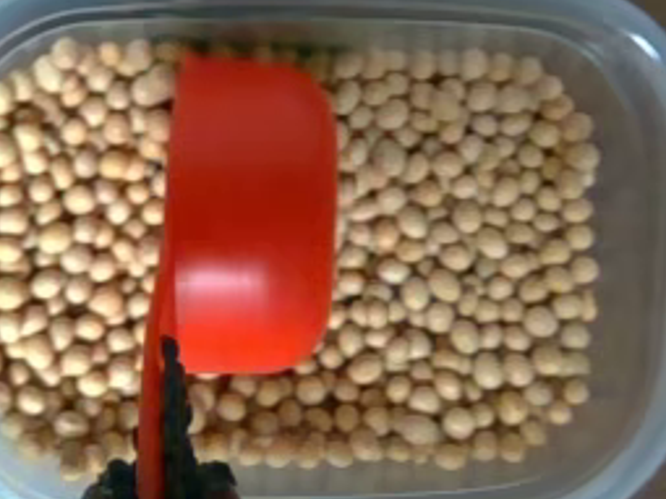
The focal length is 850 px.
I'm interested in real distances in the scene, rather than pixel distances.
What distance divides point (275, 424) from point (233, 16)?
0.298 ft

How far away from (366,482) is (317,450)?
0.041 ft

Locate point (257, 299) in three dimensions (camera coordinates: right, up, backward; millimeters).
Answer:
(-14, -9, -156)

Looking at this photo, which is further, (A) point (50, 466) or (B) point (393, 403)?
(B) point (393, 403)

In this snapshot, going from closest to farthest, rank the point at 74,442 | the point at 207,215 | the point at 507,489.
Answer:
the point at 207,215, the point at 74,442, the point at 507,489

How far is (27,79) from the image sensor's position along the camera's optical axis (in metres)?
0.163

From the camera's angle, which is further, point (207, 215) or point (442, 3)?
point (442, 3)

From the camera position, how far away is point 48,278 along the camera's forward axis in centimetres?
17.1

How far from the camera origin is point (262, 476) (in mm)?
188

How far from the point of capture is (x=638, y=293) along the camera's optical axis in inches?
7.75

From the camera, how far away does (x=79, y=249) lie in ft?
0.567

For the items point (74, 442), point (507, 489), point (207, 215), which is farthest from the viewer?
point (507, 489)

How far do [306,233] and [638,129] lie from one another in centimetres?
7.6

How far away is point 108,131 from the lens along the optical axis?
0.568 feet

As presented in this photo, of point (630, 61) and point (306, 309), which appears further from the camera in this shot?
point (630, 61)

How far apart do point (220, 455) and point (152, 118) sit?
76 millimetres

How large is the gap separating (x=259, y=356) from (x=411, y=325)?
51 millimetres

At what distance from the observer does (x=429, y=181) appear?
20.2cm

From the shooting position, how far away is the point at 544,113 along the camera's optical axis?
7.99 inches

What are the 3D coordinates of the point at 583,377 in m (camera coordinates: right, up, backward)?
(0.053, -0.028, -0.205)

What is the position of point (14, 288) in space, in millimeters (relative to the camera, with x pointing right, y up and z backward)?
(-65, -8, -165)

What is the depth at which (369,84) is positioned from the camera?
0.643ft

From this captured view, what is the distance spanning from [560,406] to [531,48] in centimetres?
7.8
